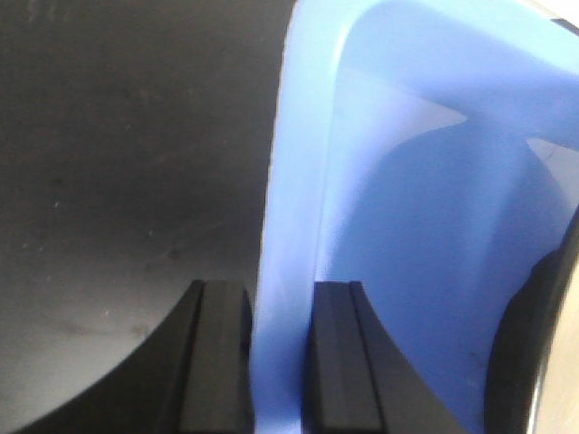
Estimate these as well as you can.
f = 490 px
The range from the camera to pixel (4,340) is 27.1 cm.
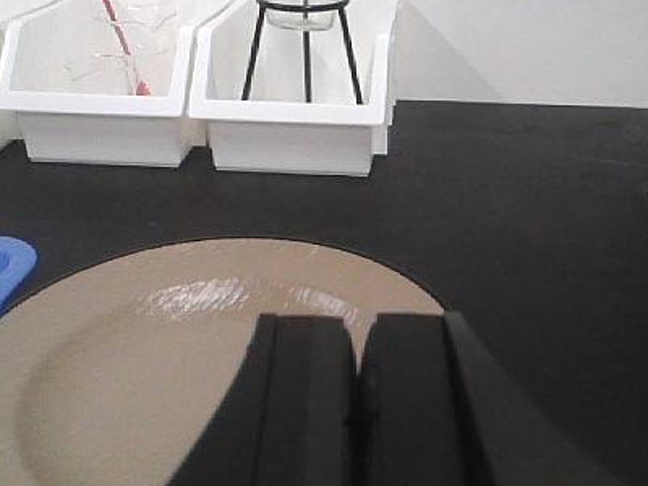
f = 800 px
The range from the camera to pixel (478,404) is 9.2 cm.
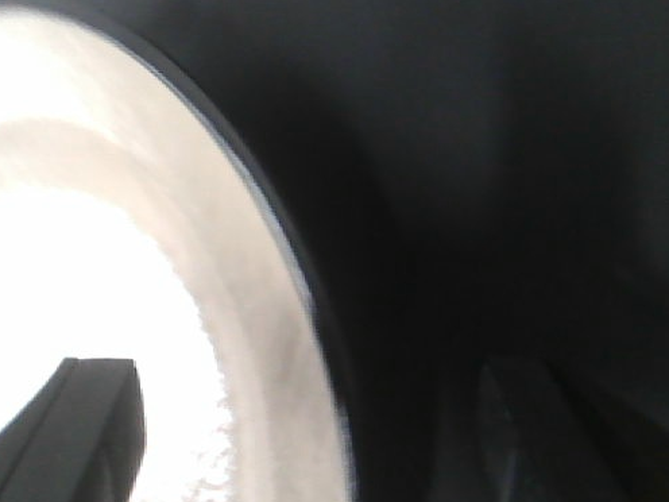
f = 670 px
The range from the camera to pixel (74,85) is 16.4 cm.
